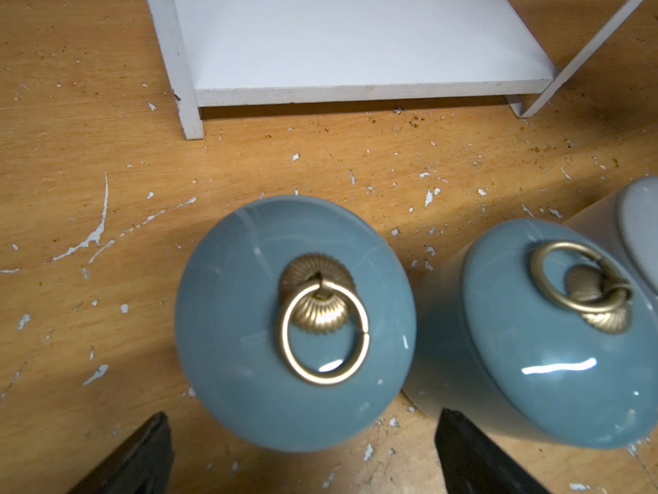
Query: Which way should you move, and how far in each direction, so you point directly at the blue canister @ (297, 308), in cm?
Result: left 0.1 cm, then up 4.4 cm
